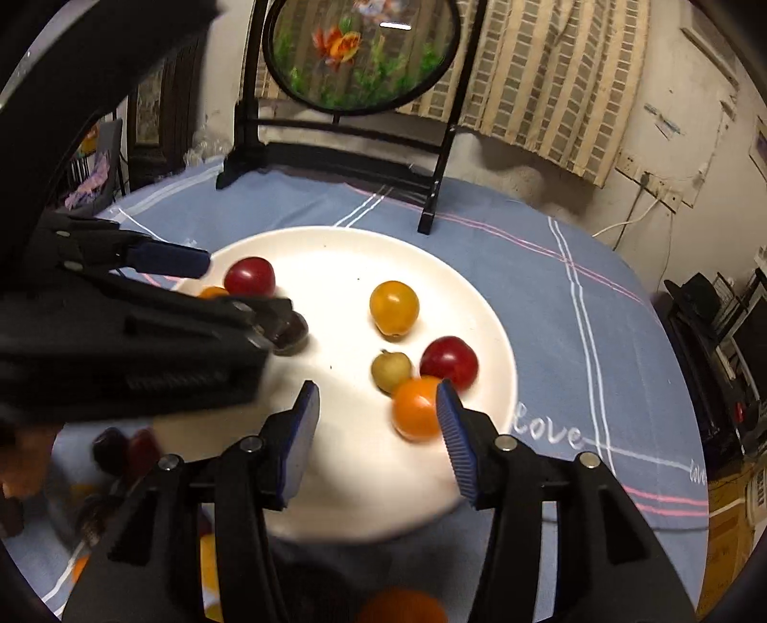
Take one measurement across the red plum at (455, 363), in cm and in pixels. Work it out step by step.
Actual span ≈ 3.6 cm
Edge pixels: (425, 350), (477, 373)
Span in the image = √((477 - 425)² + (373 - 350)²) = 57 px
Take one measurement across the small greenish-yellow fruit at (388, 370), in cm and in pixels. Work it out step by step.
Actual span ≈ 2.7 cm
Edge pixels: (374, 384), (406, 355)
Span in the image = √((406 - 374)² + (384 - 355)²) = 43 px
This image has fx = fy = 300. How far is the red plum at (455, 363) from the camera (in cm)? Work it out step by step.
Depth = focal length × actual span / span in the image = 300 × 3.6 / 57 = 18.9 cm
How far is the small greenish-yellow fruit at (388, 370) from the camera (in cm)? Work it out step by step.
Depth = focal length × actual span / span in the image = 300 × 2.7 / 43 = 18.8 cm
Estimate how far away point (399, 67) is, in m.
0.303
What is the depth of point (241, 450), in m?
0.070
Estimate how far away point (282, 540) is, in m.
0.114
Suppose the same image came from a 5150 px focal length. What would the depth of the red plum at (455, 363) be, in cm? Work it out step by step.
Depth = focal length × actual span / span in the image = 5150 × 3.6 / 57 = 325.3 cm
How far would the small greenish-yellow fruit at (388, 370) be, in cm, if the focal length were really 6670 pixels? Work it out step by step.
Depth = focal length × actual span / span in the image = 6670 × 2.7 / 43 = 418.8 cm
